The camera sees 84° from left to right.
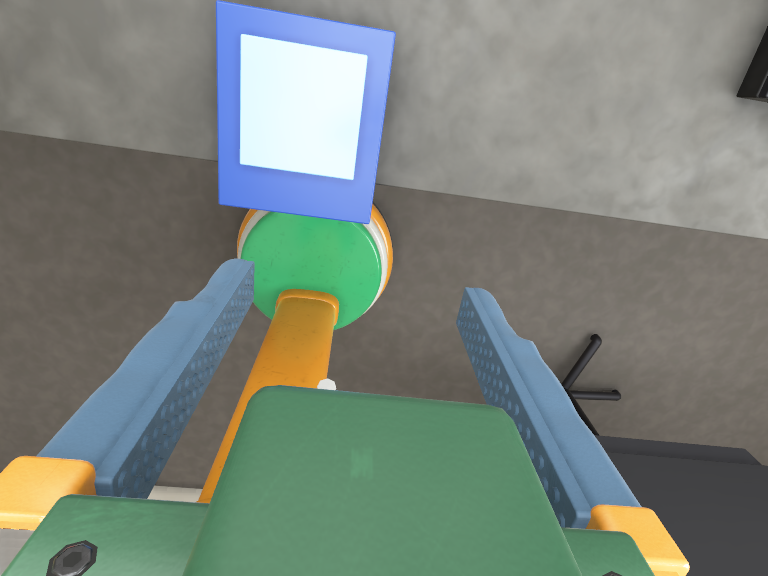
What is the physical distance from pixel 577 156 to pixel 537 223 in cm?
85.3

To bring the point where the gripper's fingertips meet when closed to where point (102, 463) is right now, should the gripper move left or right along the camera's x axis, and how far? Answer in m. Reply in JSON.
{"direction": "left", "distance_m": 0.039}

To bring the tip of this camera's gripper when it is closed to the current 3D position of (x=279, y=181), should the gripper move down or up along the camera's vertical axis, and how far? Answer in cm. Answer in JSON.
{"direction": "up", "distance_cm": 9.8}

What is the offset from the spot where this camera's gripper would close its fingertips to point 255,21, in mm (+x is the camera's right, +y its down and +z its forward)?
(-90, -209, 163)

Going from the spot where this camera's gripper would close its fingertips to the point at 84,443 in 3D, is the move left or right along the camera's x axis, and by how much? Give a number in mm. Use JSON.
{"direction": "left", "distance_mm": 43}

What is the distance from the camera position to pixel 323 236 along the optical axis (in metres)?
1.024

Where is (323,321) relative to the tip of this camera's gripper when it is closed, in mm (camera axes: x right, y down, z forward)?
(-128, 74, 803)

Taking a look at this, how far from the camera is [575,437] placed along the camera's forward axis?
0.096m

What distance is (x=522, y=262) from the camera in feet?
4.231

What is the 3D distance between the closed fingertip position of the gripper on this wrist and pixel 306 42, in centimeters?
26.6

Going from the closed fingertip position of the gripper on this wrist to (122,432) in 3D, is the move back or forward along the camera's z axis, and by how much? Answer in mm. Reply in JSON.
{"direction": "back", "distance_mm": 89}

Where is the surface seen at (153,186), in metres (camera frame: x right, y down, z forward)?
(-0.623, -0.274, 1.154)

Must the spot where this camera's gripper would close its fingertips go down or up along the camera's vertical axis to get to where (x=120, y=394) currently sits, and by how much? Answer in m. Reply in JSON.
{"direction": "down", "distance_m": 0.020}

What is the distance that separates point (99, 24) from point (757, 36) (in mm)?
581

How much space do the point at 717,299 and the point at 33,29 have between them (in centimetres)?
171.7

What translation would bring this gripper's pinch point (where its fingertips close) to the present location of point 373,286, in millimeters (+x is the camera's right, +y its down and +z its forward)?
(-17, -6, 916)

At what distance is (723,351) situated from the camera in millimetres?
1458

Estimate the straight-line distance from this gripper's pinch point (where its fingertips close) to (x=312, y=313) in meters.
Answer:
0.838

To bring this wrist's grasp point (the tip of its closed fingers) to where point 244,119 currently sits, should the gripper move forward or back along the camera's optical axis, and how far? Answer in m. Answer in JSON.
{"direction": "forward", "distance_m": 0.189}

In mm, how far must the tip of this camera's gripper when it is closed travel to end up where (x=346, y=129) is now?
240
